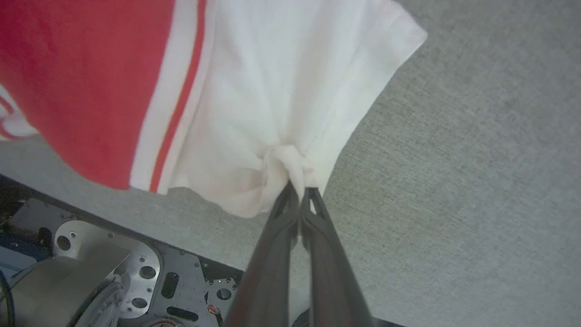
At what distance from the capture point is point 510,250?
0.124 m

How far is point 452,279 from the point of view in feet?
0.423

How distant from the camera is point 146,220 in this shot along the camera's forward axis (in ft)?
0.370

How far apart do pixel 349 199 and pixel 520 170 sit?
8.6cm

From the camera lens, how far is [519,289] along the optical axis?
136 millimetres

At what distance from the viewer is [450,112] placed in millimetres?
93

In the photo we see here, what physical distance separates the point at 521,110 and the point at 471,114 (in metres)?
0.026

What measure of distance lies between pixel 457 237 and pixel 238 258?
0.117 metres

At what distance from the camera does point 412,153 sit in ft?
0.322

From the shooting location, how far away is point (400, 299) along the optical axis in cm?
13.2

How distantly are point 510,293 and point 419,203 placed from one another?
10.6 centimetres

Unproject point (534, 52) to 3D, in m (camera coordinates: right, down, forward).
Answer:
(0.101, -0.046, 0.089)

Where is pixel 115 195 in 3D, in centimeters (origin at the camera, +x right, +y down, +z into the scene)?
(-9.0, 1.7, 11.2)

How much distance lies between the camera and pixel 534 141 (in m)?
0.102

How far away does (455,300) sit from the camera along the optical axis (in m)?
0.136

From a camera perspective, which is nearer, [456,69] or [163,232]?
[456,69]

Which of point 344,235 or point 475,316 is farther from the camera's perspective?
point 475,316

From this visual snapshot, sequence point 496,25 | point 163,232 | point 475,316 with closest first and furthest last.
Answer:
point 496,25
point 163,232
point 475,316

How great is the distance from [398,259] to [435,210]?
33 millimetres

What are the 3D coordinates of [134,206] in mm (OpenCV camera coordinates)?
(-80, 23, 112)

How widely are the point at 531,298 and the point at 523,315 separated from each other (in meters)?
0.016

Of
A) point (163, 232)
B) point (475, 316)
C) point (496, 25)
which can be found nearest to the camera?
point (496, 25)

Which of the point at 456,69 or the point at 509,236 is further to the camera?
the point at 509,236
